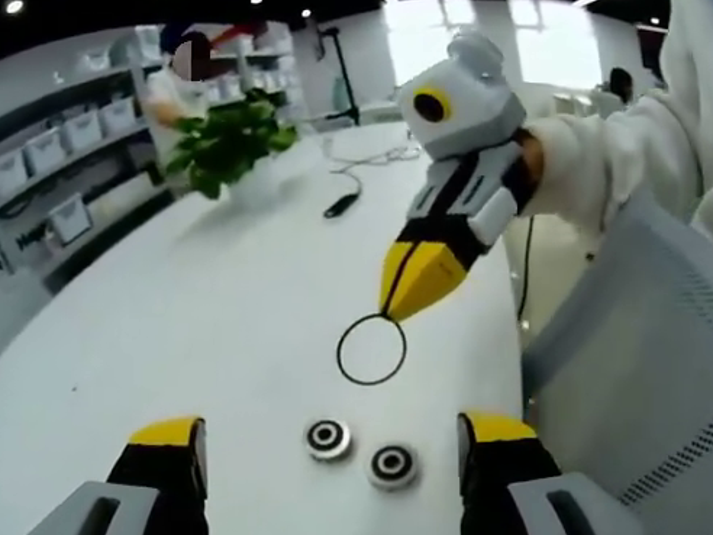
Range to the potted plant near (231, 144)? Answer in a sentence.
In this image, the depth of the potted plant near (231, 144) is roughly 66.0 cm.
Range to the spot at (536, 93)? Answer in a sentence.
In this image, the depth of the spot at (536, 93) is roughly 401.9 cm.
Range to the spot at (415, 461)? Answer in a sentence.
In this image, the depth of the spot at (415, 461) is roughly 19.6 cm.
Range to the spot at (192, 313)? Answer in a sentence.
In this image, the depth of the spot at (192, 313) is roughly 43.5 cm.
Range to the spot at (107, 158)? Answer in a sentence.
In this image, the depth of the spot at (107, 158) is roughly 193.7 cm.
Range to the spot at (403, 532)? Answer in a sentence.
In this image, the depth of the spot at (403, 532) is roughly 16.1 cm.
